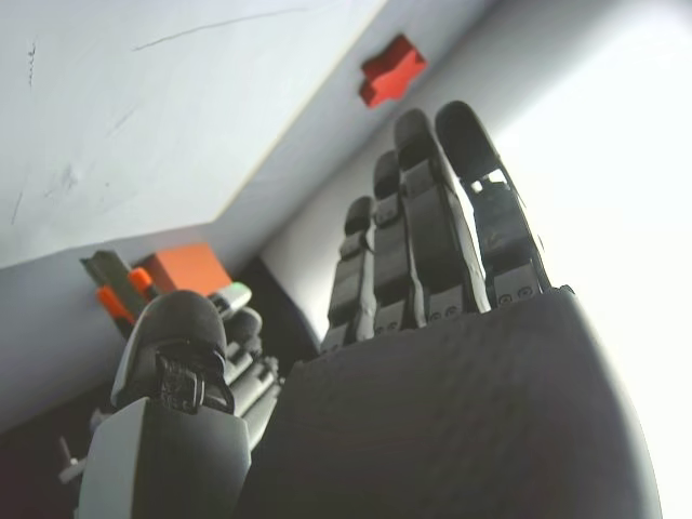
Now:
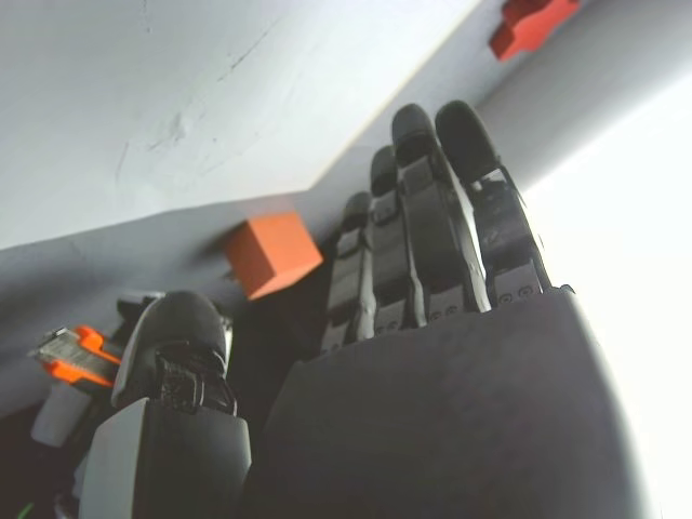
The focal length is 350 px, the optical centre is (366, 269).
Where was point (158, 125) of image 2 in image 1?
[50, 176]
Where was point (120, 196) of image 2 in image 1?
[17, 239]
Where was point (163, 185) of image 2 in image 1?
[60, 226]
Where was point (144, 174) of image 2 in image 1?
[40, 218]
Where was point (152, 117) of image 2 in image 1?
[45, 169]
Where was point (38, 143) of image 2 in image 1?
out of view
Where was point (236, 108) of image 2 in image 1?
[125, 157]
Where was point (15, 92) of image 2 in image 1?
out of view
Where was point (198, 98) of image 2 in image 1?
[87, 152]
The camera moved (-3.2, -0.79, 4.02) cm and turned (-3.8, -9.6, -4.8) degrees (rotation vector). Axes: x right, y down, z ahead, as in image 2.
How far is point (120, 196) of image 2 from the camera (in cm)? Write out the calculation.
Match in image 1: (17, 239)
Lens distortion: too large to triangulate
Estimated depth ≈ 18.4 cm
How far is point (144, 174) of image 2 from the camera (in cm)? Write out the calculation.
Match in image 1: (40, 218)
Lens distortion: small
Corrected for the turn = (40, 218) rotated by (3.8, 9.6, 4.8) degrees = (138, 180)
Shift in x = 138 - 144 = -6 px, too small to triangulate
Estimated depth ≈ 17.9 cm
